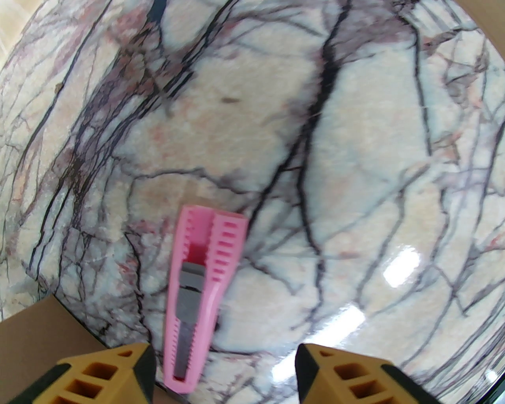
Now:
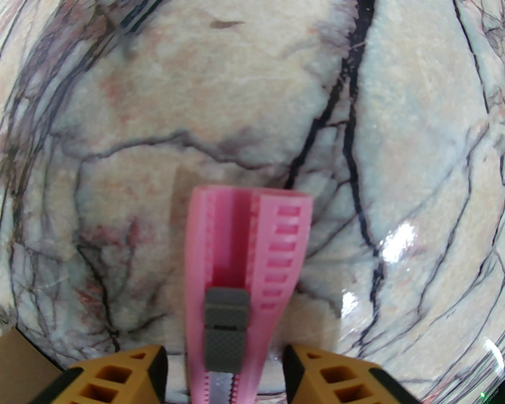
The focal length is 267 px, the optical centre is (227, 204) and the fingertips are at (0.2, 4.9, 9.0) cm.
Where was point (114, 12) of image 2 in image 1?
[159, 78]
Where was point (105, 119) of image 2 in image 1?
[152, 154]
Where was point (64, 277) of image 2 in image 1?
[110, 254]
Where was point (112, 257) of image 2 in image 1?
[148, 241]
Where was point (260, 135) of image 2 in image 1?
[245, 174]
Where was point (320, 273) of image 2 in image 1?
[279, 261]
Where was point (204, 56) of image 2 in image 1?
[216, 121]
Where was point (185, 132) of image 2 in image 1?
[201, 168]
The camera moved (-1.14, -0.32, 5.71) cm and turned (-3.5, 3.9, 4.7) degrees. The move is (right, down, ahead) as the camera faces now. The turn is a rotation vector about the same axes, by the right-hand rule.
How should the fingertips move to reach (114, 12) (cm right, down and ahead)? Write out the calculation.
Match in image 1: (159, 78)
Lens distortion: too large to triangulate
Depth by eye ≈ 7.4 cm
Right of the camera ≈ -4.4 cm
Down from the camera ≈ -7.5 cm
From the fingertips = (right, down, depth) - fingertips = (-4.4, -7.5, 7.4) - (0.2, 4.9, 9.0) = (-4.6, -12.4, -1.6) cm
Would closing now pinch that exact spot? no
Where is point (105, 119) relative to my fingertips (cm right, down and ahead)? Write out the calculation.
Match in image 1: (152, 154)
Lens distortion: too large to triangulate
Depth by eye ≈ 8.3 cm
Right of the camera ≈ -4.3 cm
Down from the camera ≈ -3.0 cm
From the fingertips = (right, down, depth) - fingertips = (-4.3, -3.0, 8.3) - (0.2, 4.9, 9.0) = (-4.5, -7.9, -0.7) cm
Would closing now pinch that exact spot? no
